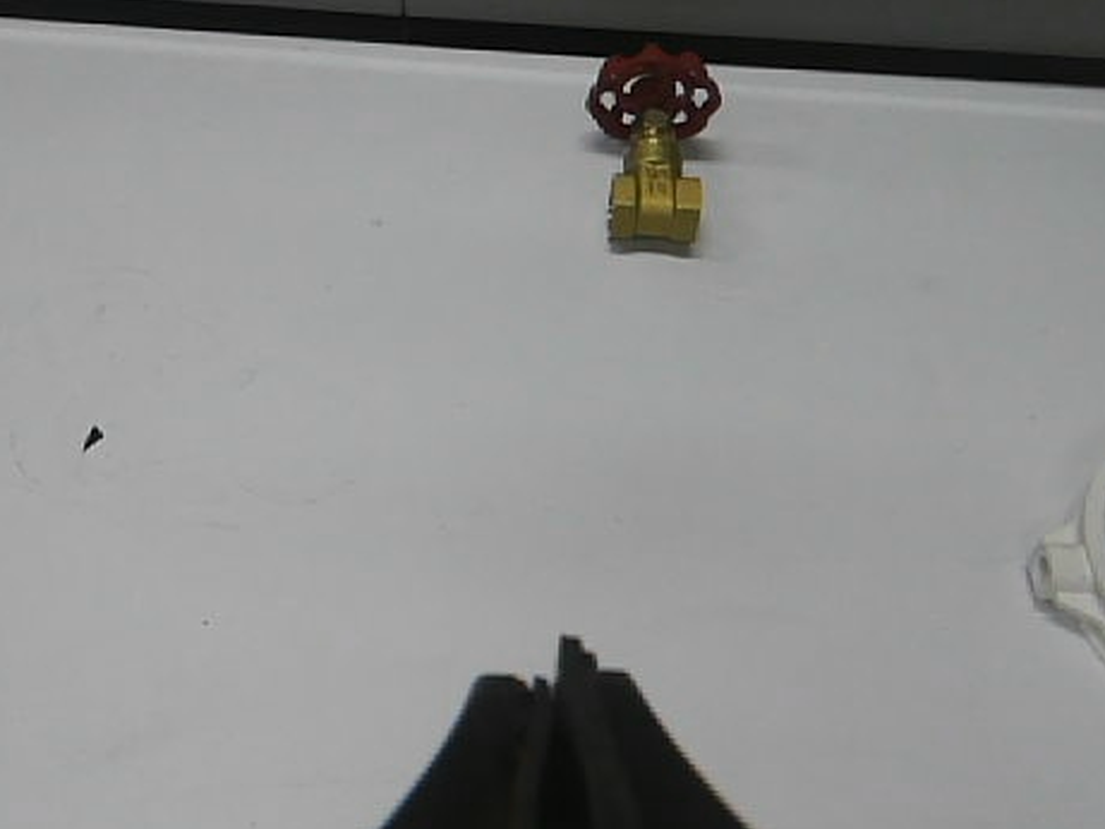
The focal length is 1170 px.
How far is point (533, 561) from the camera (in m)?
0.372
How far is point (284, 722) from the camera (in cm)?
33.4
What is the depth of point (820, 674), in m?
0.353
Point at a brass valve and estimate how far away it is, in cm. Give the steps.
Location: (655, 97)
Edge pixels: (631, 239), (662, 52)
Size in the image = sqrt((662 - 631)**2 + (239 - 52)**2) = 190 px
True size ~ 7.5 cm
Distance from the camera = focal length * true size / size in the image = 1170 * 7.5 / 190 = 46.2 cm
